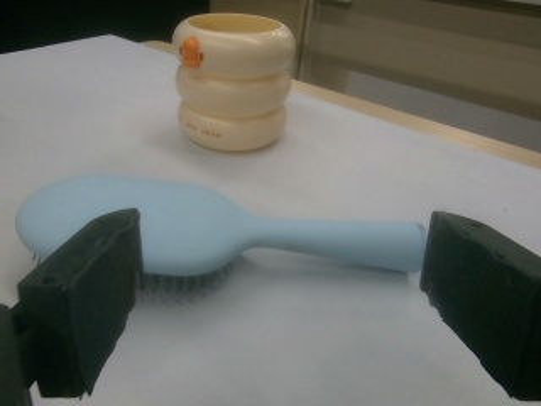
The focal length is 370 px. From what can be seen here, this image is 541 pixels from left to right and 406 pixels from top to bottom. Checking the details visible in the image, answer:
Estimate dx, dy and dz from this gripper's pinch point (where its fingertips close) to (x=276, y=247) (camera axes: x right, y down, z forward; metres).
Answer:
(0.001, 0.019, 0.094)

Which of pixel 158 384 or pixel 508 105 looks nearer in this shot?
pixel 158 384

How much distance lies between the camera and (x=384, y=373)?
0.17m

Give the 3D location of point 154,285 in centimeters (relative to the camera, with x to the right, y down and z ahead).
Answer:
(-6.5, 4.6, 20.2)

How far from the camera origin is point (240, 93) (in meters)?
0.29

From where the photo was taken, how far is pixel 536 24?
1.29 meters

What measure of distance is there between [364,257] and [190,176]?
15.2 centimetres

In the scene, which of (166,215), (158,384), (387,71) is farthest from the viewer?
(387,71)

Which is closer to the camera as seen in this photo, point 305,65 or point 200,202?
point 200,202

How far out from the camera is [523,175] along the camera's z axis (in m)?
0.34

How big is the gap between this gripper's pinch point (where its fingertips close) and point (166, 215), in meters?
0.10

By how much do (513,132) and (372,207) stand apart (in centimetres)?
151.5

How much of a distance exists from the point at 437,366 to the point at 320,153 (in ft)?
0.68

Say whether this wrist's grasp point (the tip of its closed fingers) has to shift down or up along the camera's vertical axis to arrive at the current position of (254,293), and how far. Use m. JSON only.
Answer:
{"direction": "down", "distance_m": 0.043}

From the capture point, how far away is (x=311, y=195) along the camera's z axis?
28.4 centimetres

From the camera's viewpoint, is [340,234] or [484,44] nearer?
[340,234]

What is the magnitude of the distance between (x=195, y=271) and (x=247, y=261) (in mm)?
48

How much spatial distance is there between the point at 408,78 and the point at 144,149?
1544mm

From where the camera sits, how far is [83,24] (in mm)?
1238

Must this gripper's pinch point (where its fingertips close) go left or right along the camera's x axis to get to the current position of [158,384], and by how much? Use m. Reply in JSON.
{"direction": "left", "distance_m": 0.052}

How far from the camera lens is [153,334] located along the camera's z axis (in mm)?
177

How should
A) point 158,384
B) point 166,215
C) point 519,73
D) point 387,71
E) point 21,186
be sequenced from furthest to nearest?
point 387,71
point 519,73
point 21,186
point 166,215
point 158,384

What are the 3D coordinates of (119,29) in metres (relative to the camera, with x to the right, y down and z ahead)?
(-0.575, -0.658, 1.357)

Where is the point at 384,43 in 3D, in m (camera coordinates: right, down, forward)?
(0.483, -0.681, 1.589)

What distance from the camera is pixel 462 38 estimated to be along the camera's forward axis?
142.4 centimetres

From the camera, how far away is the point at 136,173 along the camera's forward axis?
0.948ft

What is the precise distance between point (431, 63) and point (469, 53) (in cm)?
13.5
